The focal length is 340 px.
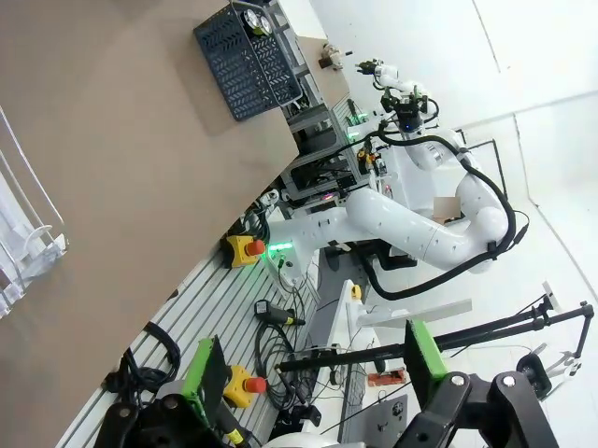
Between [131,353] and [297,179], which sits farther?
[297,179]

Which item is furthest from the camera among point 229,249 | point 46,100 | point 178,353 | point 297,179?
point 297,179

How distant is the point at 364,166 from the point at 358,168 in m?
0.124

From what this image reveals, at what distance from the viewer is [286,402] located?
880 mm

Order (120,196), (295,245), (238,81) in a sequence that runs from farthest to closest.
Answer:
1. (295,245)
2. (238,81)
3. (120,196)

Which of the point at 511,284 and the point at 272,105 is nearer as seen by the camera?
the point at 272,105

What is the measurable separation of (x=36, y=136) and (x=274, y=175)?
0.665m

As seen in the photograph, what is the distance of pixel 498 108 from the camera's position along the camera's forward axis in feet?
11.561

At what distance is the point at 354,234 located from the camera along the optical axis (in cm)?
97.0

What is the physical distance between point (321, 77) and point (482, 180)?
2.241 meters

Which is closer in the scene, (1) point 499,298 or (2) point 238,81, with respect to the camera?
(2) point 238,81

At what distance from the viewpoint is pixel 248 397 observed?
28.24 inches

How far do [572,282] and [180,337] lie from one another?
307.3 cm

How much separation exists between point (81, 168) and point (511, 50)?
4.550m

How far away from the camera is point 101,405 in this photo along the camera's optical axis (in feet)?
1.451

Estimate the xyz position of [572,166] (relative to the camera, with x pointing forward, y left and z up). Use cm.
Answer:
(332.1, -342.9, 96.5)

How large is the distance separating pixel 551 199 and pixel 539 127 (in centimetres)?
92.0

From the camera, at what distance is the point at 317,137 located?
323.9 cm

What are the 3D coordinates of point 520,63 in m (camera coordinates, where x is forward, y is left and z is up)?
(3.164, -2.651, 2.193)

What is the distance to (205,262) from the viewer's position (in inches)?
31.40

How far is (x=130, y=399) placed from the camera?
48.1 cm

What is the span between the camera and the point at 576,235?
2.697 metres

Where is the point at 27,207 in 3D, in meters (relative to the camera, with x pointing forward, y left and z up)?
(0.306, 0.334, 0.041)
